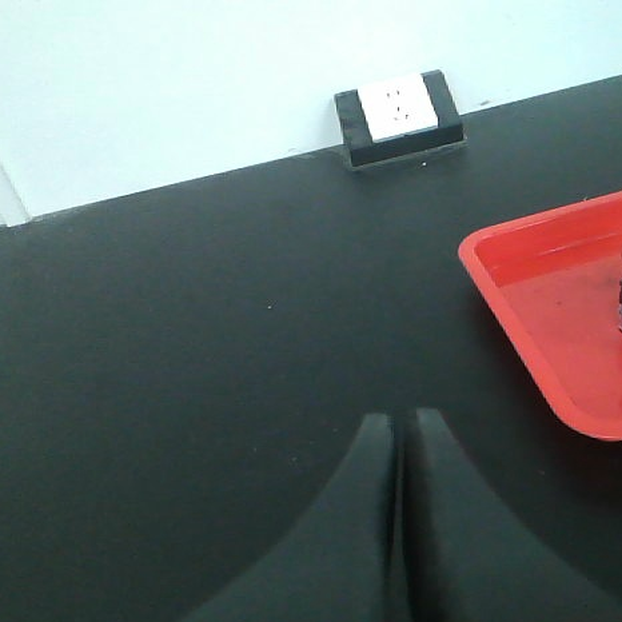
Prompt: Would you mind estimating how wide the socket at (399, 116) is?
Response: Roughly 14.5 centimetres.

